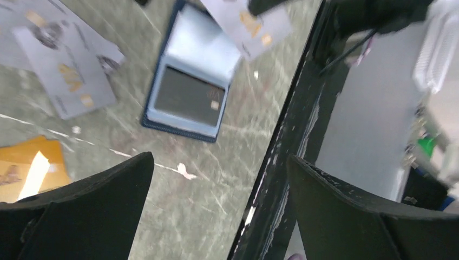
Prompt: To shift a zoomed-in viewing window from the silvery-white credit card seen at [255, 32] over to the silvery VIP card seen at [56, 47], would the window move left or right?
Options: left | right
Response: left

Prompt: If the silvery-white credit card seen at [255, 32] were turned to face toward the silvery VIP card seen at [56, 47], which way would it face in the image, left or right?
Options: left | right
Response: left

